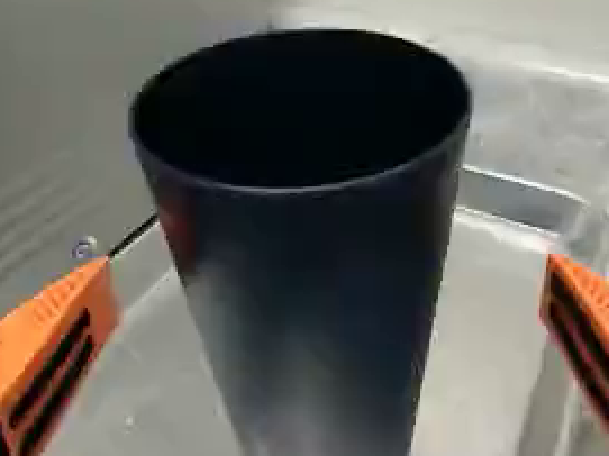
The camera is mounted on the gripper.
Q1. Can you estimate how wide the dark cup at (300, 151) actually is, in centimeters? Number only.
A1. 7.0

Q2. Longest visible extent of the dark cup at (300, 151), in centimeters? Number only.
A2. 14.8

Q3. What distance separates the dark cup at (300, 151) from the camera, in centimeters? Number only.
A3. 19.0

